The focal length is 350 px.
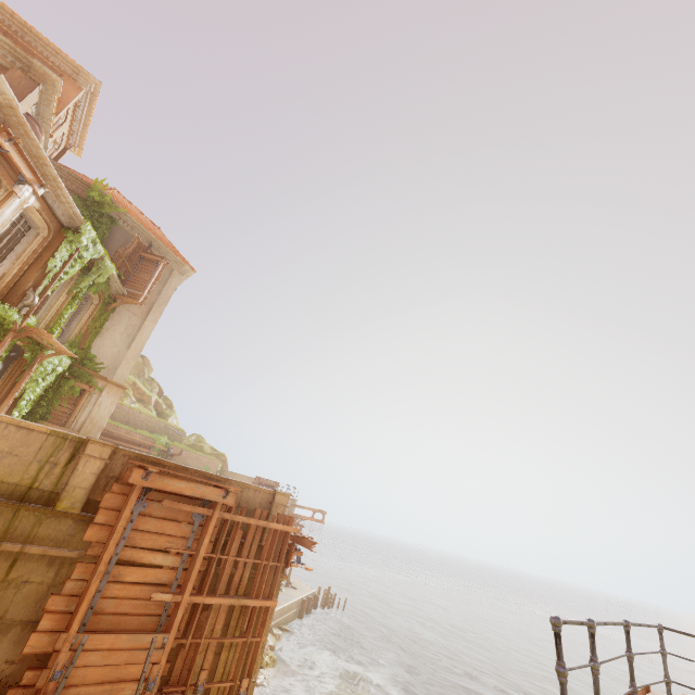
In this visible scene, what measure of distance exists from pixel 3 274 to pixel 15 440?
8.77 m

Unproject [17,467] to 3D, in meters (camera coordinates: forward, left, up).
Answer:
(7.01, 6.65, -2.42)

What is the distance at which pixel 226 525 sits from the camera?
922 centimetres

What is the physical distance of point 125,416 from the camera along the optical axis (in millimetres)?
24938

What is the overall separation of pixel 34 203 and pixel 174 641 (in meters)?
14.5

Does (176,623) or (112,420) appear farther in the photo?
(112,420)

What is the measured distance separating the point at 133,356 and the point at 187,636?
1557cm

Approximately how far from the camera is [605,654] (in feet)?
170

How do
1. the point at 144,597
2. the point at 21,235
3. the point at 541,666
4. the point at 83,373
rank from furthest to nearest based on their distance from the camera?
the point at 541,666 → the point at 83,373 → the point at 21,235 → the point at 144,597

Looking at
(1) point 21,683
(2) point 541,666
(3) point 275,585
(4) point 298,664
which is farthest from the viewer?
(2) point 541,666

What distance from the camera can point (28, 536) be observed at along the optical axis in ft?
22.5

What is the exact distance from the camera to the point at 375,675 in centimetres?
2339

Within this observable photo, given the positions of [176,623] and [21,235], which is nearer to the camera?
[176,623]

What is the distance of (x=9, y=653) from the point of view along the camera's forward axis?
6.41 meters

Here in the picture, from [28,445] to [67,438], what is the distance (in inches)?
25.0

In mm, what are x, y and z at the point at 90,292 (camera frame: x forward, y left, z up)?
(17312, 12795, 2732)

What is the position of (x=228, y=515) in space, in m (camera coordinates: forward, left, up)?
(9.22, 3.15, -4.45)

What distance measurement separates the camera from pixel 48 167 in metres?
11.8

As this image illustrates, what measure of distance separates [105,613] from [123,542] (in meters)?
1.33

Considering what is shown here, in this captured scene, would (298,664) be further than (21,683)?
Yes

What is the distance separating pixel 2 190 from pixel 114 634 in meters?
13.2

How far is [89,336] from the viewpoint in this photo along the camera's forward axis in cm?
1767

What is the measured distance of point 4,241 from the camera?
39.8 ft
